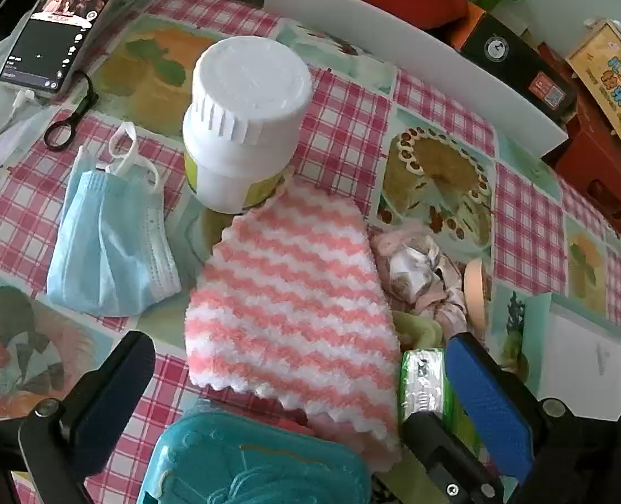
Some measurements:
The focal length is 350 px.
what depth is pixel (498, 248) at
A) 27 centimeters
B) 58 centimeters
A)
Say whether pixel (260, 483) is located less than 6 centimeters from the camera that shot this.
A) Yes
B) No
B)
What's the range from the camera to pixel (432, 6)?
A) 45 centimeters
B) 27 centimeters
B)
